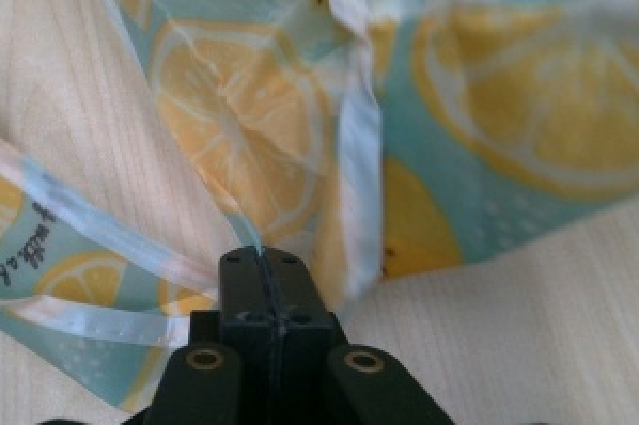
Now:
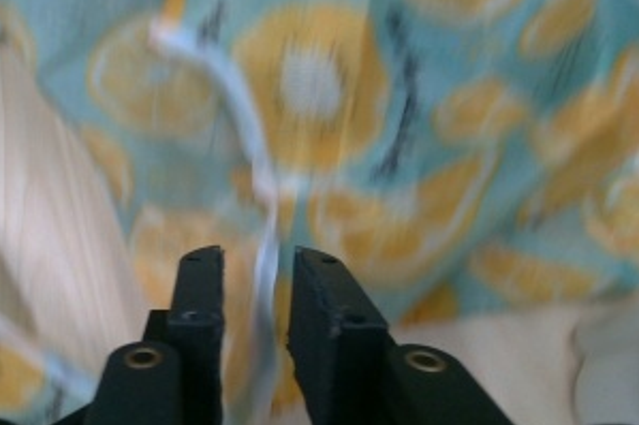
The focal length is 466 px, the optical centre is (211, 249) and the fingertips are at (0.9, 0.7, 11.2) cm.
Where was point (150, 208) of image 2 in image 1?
[178, 18]
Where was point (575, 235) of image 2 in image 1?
out of view
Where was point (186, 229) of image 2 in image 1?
[231, 47]
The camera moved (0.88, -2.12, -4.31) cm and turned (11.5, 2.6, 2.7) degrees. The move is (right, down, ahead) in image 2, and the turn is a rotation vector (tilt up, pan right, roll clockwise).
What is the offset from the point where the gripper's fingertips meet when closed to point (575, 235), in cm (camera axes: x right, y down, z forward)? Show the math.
Match in image 1: out of view, so can't triangulate
Depth: about 17.0 cm
Right of the camera: about 13.5 cm
Down from the camera: about -0.5 cm
From the fingertips = (right, down, depth) - fingertips = (13.5, -0.5, 17.0) - (0.9, 0.7, 11.2) = (12.6, -1.2, 5.8) cm
Between the fingers? no
